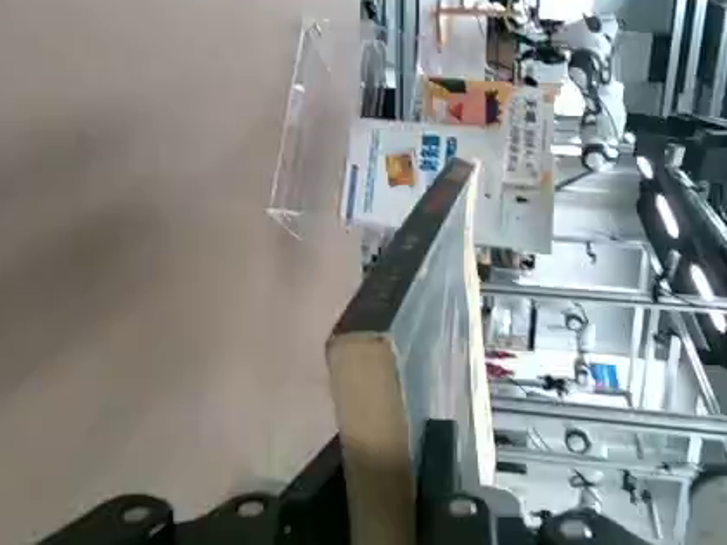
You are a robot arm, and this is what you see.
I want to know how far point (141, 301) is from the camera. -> about 68.3 centimeters
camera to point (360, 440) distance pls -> about 11.7 centimeters
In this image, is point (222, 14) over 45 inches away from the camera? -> no
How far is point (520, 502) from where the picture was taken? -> about 12.3 centimeters
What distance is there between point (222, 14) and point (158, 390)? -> about 42.6 centimeters
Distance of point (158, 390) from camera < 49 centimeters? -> no
